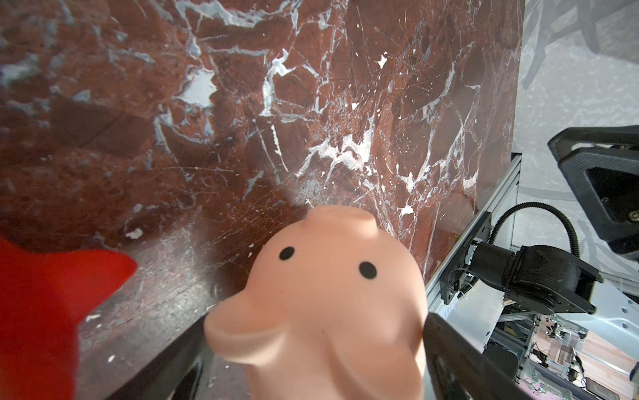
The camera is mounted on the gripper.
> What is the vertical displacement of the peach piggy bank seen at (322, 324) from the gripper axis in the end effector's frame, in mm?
12mm up relative to the gripper axis.
